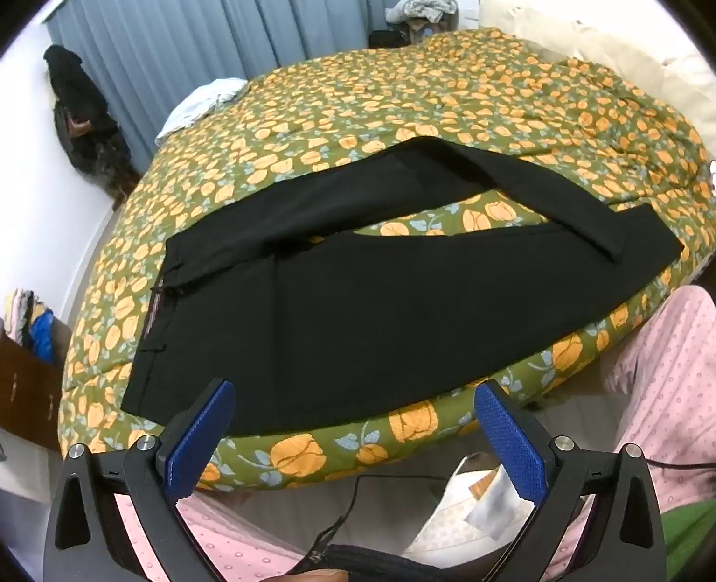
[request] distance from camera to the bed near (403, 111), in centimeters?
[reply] 65.9 centimeters
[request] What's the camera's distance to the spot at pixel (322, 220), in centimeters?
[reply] 39.3 centimeters
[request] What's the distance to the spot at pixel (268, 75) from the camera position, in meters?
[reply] 1.192 meters
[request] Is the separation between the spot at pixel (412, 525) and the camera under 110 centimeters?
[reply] Yep
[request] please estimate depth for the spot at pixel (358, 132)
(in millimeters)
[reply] 573 millimeters
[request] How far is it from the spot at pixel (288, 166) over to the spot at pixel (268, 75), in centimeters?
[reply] 119.6 centimeters
